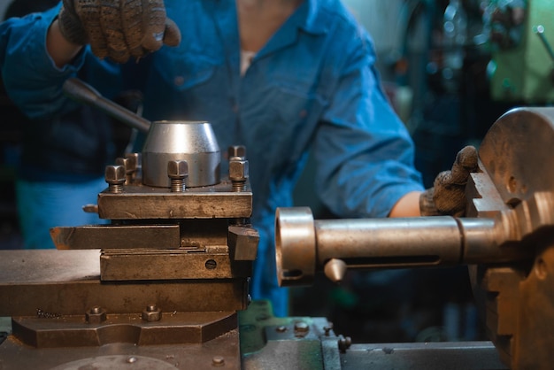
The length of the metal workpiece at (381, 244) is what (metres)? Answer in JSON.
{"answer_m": 0.222}
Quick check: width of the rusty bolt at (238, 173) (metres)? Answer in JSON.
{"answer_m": 0.019}
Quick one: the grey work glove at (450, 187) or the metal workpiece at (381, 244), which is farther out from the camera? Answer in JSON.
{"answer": "grey work glove"}
